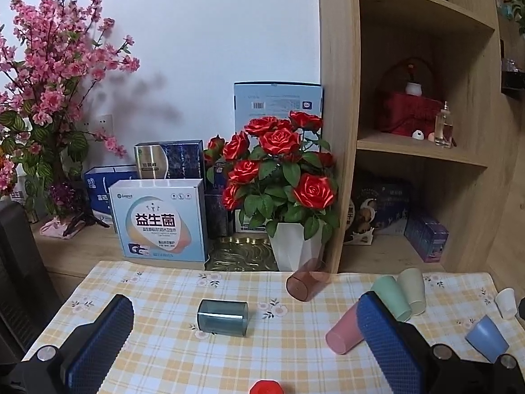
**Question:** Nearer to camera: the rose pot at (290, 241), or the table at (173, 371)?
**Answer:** the table

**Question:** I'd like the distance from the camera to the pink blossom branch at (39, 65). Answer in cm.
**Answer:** ~55.8 cm

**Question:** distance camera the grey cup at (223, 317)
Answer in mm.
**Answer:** ~499 mm

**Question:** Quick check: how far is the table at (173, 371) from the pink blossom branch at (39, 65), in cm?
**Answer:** ~87.8 cm

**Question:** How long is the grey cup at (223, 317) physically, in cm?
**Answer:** ~10.2 cm

